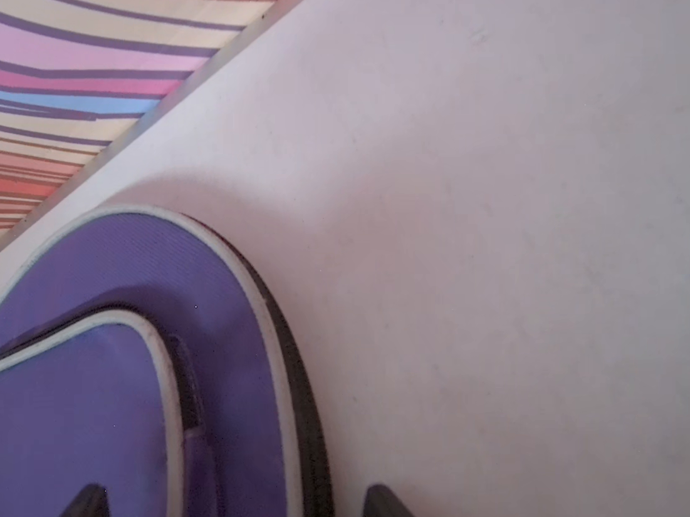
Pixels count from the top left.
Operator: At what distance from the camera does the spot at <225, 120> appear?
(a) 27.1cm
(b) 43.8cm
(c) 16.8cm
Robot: (c)
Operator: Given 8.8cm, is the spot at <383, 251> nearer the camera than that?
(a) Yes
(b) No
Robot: (b)
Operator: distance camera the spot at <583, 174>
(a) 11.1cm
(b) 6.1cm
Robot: (a)
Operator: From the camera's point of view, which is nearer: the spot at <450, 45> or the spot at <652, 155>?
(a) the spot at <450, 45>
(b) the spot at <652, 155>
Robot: (b)
